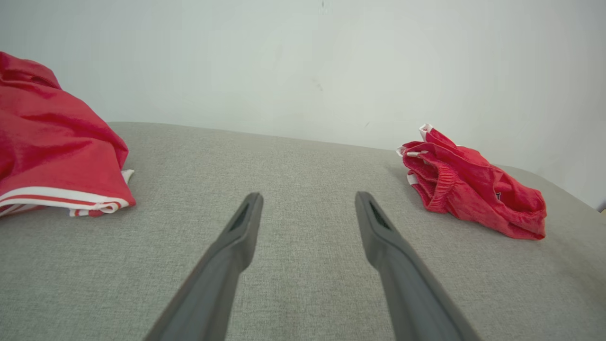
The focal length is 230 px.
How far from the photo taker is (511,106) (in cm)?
66.7

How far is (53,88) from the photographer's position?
0.231 metres

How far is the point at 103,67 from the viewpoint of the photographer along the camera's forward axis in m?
0.520

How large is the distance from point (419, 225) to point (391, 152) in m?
0.222

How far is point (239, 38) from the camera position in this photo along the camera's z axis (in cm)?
51.7

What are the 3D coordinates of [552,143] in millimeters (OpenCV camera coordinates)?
(864, -72, 756)

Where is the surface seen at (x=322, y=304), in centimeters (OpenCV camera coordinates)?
(1.6, 10.9, 18.0)

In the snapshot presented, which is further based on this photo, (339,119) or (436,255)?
(339,119)

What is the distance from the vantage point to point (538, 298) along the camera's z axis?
0.216 m

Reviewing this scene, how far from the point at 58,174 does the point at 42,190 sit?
17 mm

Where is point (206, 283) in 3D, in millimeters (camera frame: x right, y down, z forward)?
(-25, 31, 61)

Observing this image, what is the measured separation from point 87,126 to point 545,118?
1.102 m

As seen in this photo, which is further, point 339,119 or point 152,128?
point 339,119

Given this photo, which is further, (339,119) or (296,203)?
(339,119)

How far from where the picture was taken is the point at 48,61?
49.9cm

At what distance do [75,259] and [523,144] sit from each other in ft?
3.582

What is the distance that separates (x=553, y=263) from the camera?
259 mm

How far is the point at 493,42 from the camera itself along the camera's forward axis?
0.571 m

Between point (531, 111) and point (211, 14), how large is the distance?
935mm

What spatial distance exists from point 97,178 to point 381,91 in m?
0.601

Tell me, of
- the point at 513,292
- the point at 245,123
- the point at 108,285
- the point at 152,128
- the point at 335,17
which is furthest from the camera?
the point at 245,123

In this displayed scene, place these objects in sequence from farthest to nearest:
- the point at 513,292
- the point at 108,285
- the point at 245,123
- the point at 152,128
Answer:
the point at 245,123 > the point at 152,128 > the point at 513,292 > the point at 108,285

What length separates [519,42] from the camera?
0.576 meters
